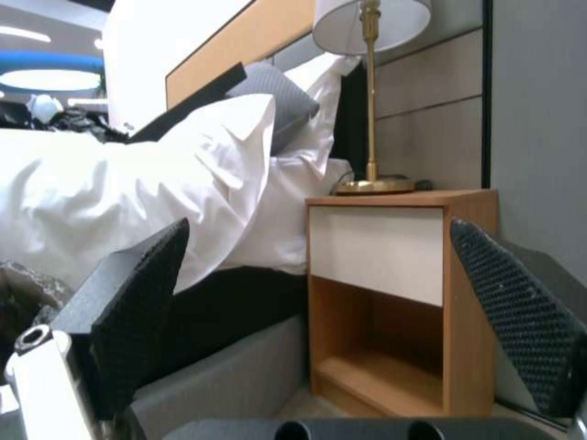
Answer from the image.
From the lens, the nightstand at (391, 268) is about 68.5 cm away.
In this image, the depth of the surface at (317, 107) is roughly 89.2 cm.
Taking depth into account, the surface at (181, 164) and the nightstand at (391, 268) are 49.2 cm apart.
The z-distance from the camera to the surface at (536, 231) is 73.6 cm.
